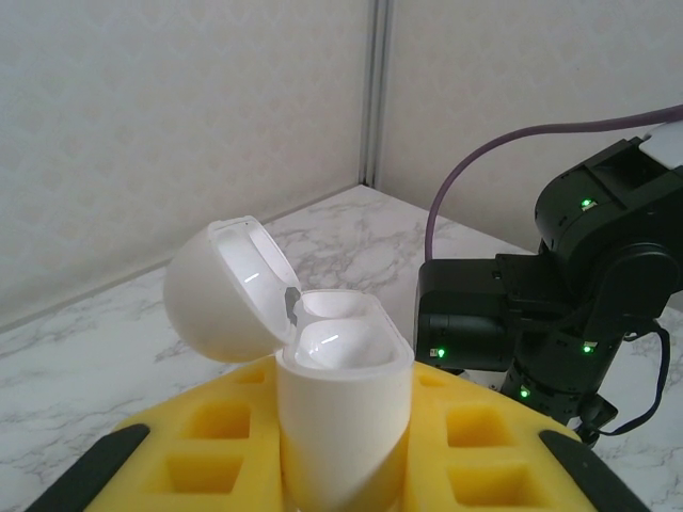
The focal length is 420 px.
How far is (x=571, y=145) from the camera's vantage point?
2.168 ft

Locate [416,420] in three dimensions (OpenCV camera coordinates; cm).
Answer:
(1.2, 2.5, 6.2)

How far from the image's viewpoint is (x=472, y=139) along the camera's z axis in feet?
2.532

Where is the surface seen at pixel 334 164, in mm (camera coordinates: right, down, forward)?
(-10, -192, 884)

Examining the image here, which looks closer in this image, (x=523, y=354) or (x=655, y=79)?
(x=523, y=354)

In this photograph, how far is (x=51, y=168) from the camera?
0.495 metres

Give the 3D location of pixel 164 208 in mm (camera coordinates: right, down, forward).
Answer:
(-266, -71, 632)

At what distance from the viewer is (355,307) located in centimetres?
8.8

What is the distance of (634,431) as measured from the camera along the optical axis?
1.356 ft

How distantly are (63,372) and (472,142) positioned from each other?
2.367 feet

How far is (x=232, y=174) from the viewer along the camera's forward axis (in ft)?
2.284

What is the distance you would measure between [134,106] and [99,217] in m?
0.156

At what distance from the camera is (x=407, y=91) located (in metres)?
0.829

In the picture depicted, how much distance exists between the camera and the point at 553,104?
65.7 centimetres

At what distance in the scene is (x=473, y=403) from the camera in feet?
0.216

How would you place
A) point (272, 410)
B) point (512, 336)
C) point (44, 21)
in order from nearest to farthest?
point (272, 410) → point (512, 336) → point (44, 21)

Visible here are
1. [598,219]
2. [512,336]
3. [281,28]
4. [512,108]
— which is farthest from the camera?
[512,108]

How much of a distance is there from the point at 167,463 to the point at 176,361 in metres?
0.453

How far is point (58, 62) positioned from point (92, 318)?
0.986 ft

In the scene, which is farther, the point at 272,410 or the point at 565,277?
the point at 565,277

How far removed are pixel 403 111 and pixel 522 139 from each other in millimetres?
251

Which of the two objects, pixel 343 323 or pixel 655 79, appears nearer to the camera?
pixel 343 323

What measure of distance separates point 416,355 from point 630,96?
56.8 cm
